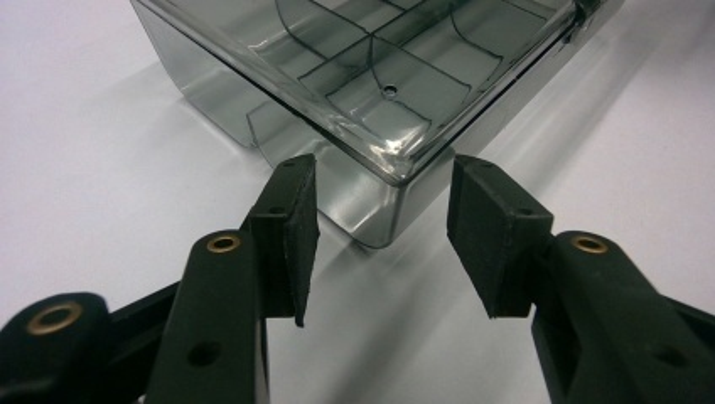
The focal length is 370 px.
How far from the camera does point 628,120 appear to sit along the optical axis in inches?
6.17

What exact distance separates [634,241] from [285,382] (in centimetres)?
12.3

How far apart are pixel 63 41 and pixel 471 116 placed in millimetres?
209

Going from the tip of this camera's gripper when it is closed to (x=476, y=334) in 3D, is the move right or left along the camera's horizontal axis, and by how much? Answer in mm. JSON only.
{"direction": "right", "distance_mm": 25}

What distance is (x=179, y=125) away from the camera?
153 millimetres

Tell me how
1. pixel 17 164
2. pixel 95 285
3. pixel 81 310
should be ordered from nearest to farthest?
pixel 81 310
pixel 95 285
pixel 17 164

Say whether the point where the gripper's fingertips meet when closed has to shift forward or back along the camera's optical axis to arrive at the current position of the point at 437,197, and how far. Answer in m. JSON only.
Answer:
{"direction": "forward", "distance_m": 0.019}

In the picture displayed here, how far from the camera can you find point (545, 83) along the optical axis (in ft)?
0.510

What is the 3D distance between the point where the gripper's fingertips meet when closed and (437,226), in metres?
0.025

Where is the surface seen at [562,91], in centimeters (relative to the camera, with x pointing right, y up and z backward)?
(9.4, 5.1, -16.6)

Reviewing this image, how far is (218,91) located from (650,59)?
0.203 meters

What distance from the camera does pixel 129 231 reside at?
0.125 meters

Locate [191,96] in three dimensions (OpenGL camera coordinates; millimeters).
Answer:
(-69, 44, -152)

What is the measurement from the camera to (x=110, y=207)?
130 mm

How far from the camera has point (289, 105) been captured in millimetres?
94

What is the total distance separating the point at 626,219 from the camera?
12.9 centimetres

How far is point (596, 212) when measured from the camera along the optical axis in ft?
0.429

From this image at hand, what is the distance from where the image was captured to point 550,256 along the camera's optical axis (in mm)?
64

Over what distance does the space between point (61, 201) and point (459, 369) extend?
147 millimetres

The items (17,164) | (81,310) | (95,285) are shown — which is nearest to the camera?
(81,310)

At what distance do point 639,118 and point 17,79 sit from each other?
279 mm

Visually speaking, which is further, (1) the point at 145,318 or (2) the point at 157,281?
(2) the point at 157,281

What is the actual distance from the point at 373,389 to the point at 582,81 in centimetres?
16.4

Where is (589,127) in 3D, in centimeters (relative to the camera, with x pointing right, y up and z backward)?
(9.8, 3.2, -15.5)

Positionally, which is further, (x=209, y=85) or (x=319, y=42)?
(x=319, y=42)

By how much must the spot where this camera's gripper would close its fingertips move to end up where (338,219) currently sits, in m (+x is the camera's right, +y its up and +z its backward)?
(-0.016, -0.004, -0.009)
